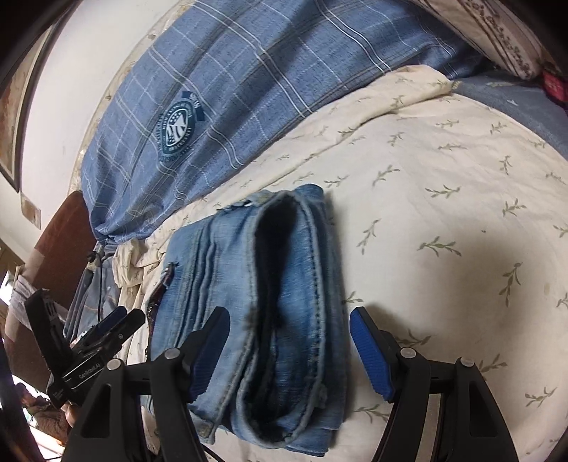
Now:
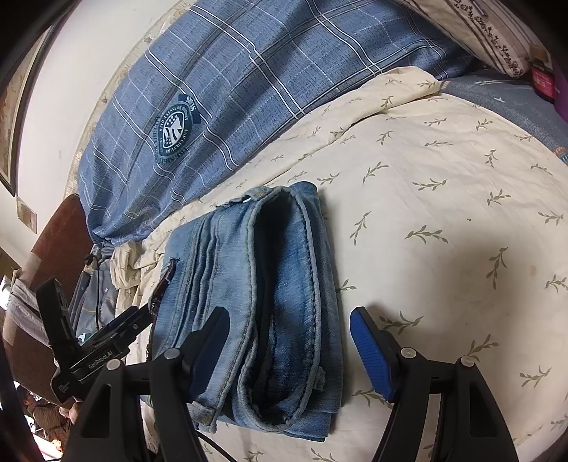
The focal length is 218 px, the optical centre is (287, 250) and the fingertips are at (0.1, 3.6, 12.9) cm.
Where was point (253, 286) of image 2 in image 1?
[254, 297]
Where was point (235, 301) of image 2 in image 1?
[236, 312]
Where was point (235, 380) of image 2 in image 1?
[234, 394]
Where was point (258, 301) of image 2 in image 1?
[260, 312]
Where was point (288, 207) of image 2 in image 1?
[293, 212]
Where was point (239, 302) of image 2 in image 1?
[239, 313]
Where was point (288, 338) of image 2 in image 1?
[290, 352]
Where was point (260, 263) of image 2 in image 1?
[262, 272]
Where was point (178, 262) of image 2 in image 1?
[177, 267]
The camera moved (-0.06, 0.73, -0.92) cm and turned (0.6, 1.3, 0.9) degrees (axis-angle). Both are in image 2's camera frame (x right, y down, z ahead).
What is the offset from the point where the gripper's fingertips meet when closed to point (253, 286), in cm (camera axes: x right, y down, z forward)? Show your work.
In image 1: (254, 297)
Lens distortion: small
With the camera's turn undone = (254, 297) rotated by (-0.6, -1.3, -0.9) degrees = (250, 300)
Disparity in y = 300 − 286 = 14 px
Pixels from centre = 300 − 250 = 50 px
Depth = (focal length × move down − pixels from centre × move ahead) ÷ disparity = (218 × 0.73 − 50 × (-0.92)) ÷ 14 = (159.14 − (-46)) ÷ 14 = 205.14 ÷ 14 = 14.7 cm
Right of the camera = (x − centre x) × depth ÷ focal length = (253 − 287) × 14.7 ÷ 218 = -2.3 cm
Down from the camera = (y − centre y) × depth ÷ focal length = (286 − 250) × 14.7 ÷ 218 = 2.4 cm
Offset = (right, down, depth) − fingertips = (-2.3, 2.4, 14.7) − (0.1, 3.6, 12.9) = (-2.4, -1.2, 1.8) cm
Between the fingers? no
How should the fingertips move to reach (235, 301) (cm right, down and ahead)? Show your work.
In image 1: (236, 312)
Lens distortion: small
With the camera's turn undone = (236, 312) rotated by (-0.6, -1.3, -0.9) degrees = (232, 316)
Disparity in y = 316 − 301 = 15 px
Pixels from centre = 316 − 250 = 66 px
Depth = (focal length × move down − pixels from centre × move ahead) ÷ disparity = (218 × 0.73 − 66 × (-0.92)) ÷ 15 = (159.14 − (-60.72)) ÷ 15 = 219.86 ÷ 15 = 14.7 cm
Right of the camera ≈ -3.7 cm
Down from the camera ≈ 3.6 cm
Offset = (right, down, depth) − fingertips = (-3.7, 3.6, 14.7) − (0.1, 3.6, 12.9) = (-3.8, 0.0, 1.8) cm
Between the fingers? no
